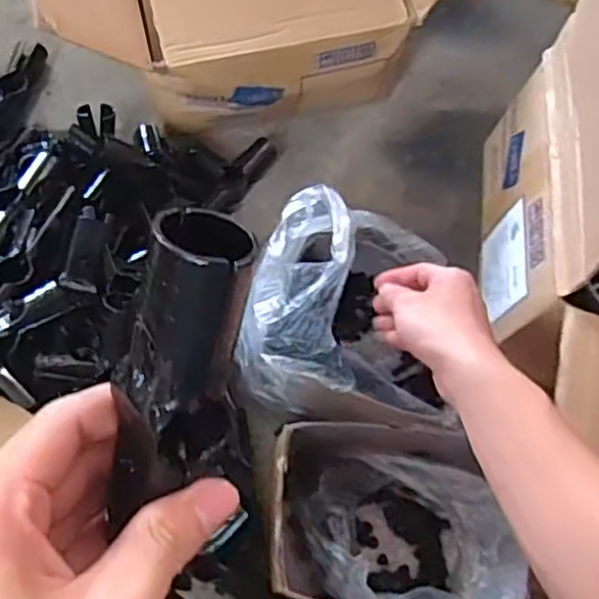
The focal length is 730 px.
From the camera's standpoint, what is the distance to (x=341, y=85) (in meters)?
0.813

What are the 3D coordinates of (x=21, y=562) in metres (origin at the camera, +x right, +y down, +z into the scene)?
(-0.078, 0.073, 0.200)

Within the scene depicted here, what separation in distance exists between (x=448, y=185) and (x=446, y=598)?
1.505 ft

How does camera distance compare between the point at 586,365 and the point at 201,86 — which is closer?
the point at 586,365

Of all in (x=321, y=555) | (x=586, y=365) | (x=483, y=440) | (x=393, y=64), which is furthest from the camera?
(x=393, y=64)

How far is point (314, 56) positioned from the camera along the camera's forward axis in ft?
2.564

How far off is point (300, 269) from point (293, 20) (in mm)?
299

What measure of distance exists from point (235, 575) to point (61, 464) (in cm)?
47.4

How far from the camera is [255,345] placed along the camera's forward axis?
65.6 cm

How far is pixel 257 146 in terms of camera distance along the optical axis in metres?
0.823

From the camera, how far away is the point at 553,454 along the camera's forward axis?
17.67 inches

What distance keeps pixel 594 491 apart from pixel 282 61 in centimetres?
53.4

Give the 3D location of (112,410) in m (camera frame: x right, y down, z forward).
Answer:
(-0.063, 0.037, 0.241)

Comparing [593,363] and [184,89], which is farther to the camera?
[184,89]

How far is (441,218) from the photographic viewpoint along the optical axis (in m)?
0.873

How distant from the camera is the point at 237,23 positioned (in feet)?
2.502

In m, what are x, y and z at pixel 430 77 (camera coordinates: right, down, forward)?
(0.166, -0.290, 0.949)

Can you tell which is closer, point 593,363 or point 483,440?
point 483,440

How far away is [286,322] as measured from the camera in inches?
25.46

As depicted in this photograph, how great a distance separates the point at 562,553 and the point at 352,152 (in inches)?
22.06

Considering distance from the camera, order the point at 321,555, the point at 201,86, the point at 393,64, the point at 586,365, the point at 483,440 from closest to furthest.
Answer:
1. the point at 483,440
2. the point at 586,365
3. the point at 321,555
4. the point at 201,86
5. the point at 393,64

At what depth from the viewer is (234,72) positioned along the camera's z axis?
764 mm

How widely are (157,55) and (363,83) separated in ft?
0.778
